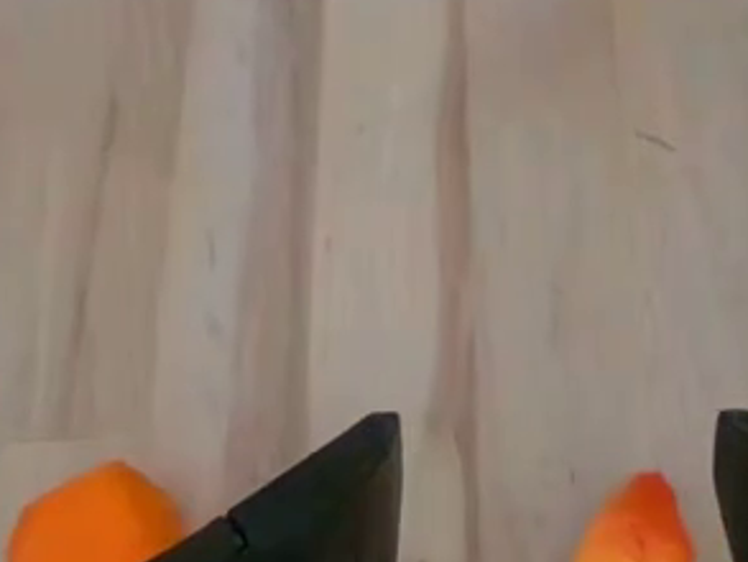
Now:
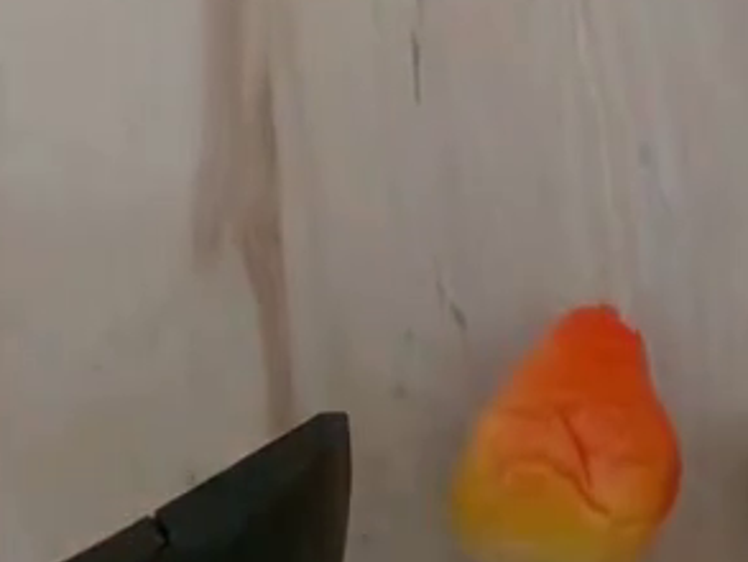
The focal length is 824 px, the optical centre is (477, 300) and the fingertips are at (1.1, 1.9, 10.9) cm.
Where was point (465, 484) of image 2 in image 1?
out of view
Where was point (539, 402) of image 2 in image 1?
[620, 522]
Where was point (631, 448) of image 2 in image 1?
[667, 547]
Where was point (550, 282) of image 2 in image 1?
[624, 460]
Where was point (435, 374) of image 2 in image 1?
[559, 510]
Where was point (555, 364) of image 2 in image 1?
[627, 502]
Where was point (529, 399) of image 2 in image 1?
[614, 521]
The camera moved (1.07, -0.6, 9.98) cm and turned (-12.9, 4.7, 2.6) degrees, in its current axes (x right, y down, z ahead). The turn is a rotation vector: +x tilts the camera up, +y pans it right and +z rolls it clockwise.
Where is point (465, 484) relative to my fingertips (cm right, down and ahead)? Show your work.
In image 1: out of view, so can't triangulate
Depth by eye ≈ 9.5 cm
Right of the camera = (x − centre x) × depth ÷ focal length = (465 − 477) × 9.5 ÷ 824 = -0.1 cm
Down from the camera = (y − centre y) × depth ÷ focal length = (484 − 300) × 9.5 ÷ 824 = 2.1 cm
From the fingertips = (right, down, depth) − fingertips = (-0.1, 2.1, 9.5) − (1.1, 1.9, 10.9) = (-1.2, 0.2, -1.4) cm
Between the fingers? yes
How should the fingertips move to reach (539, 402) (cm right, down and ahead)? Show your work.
In image 1: (620, 522)
Lens distortion: small
Without the rotation = (620, 522) rotated by (12.9, -4.7, -2.6) degrees = (553, 325)
Shift in y = 325 − 402 = -77 px
Pixels from centre = 325 − 300 = 25 px
Depth = (focal length × move down − pixels from centre × move ahead) ÷ shift = (824 × (-0.6) − 25 × 9.98) ÷ (-77) = (-494.4 − 249.5) ÷ (-77) = -743.9 ÷ (-77) = 9.7 cm
Right of the camera = (x − centre x) × depth ÷ focal length = (539 − 477) × 9.7 ÷ 824 = 0.7 cm
Down from the camera = (y − centre y) × depth ÷ focal length = (402 − 300) × 9.7 ÷ 824 = 1.2 cm
From the fingertips = (right, down, depth) − fingertips = (0.7, 1.2, 9.7) − (1.1, 1.9, 10.9) = (-0.4, -0.7, -1.2) cm
Between the fingers? maybe
